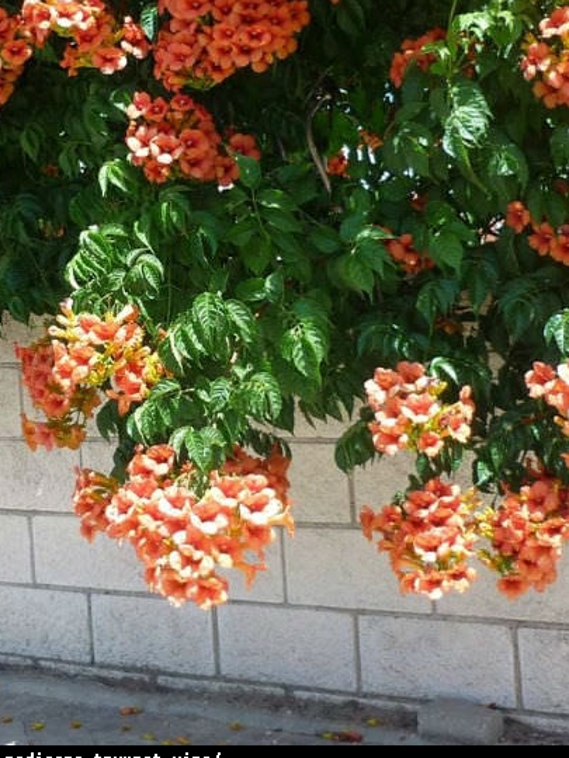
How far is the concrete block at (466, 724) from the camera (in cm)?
321.9
